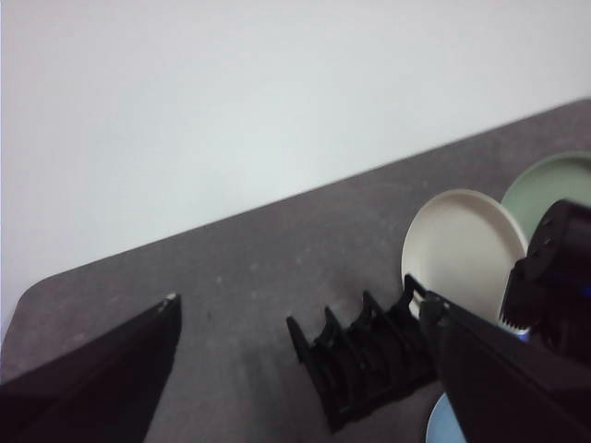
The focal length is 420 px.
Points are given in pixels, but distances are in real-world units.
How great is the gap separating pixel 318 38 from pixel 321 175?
280mm

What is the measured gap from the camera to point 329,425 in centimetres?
47.6

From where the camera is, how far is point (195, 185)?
84.3 cm

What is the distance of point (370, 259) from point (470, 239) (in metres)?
0.215

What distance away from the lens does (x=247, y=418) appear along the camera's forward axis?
510 millimetres

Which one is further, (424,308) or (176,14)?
(176,14)

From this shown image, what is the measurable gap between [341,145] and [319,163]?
0.201ft

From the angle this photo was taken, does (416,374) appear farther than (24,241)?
No

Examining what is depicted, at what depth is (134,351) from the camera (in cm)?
10.0

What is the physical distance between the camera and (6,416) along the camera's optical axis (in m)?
0.064

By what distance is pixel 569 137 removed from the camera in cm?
90.1

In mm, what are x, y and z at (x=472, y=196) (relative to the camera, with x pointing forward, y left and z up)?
(492, -199, 30)

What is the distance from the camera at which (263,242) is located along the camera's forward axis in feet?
2.631

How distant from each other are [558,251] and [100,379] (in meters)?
0.239

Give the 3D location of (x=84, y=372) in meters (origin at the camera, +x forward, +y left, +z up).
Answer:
(0.084, 0.044, -0.030)

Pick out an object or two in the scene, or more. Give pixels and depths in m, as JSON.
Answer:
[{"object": "rack", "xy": [360, 369], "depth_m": 0.513}, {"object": "cream-white plate", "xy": [462, 249], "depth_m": 0.522}]

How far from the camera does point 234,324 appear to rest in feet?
2.108

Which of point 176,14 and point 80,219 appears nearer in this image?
point 176,14
